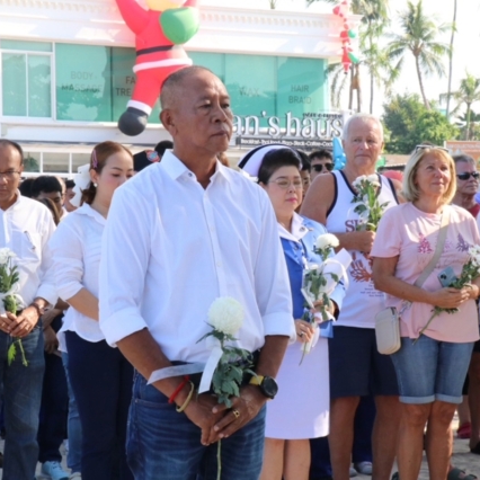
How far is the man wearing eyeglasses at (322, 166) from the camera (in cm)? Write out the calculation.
Edge pixels: (312, 151), (312, 180)
Actual size ≈ 29.0 cm
Size in the image = 180 − 151 = 29 px
Focal length ≈ 960 px
Depth = focal length × actual size ÷ size in the image = 960 × 29.0 ÷ 29 = 960.0 cm
